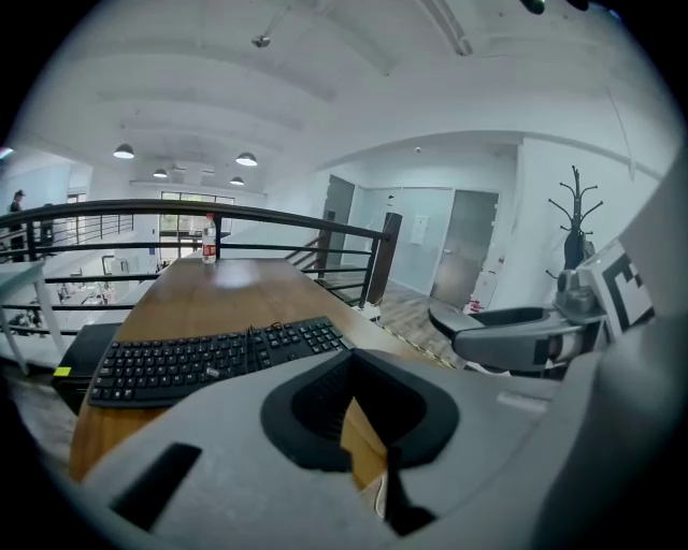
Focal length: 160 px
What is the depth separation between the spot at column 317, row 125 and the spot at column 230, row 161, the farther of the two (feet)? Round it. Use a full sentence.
The spot at column 230, row 161 is farther from the camera than the spot at column 317, row 125 by 5ft.

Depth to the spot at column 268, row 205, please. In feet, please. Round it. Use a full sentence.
The camera is separated from the spot at column 268, row 205 by 18ft.

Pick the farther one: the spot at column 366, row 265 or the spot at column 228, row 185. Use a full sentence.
Seen from the camera, of the spot at column 366, row 265 and the spot at column 228, row 185 the further one is the spot at column 228, row 185.

